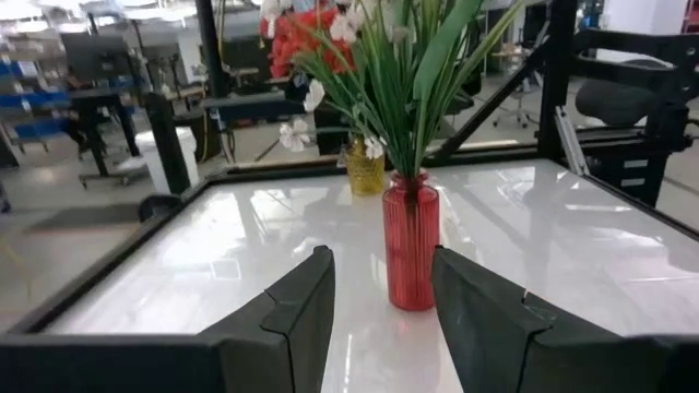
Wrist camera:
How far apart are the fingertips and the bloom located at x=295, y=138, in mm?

295mm

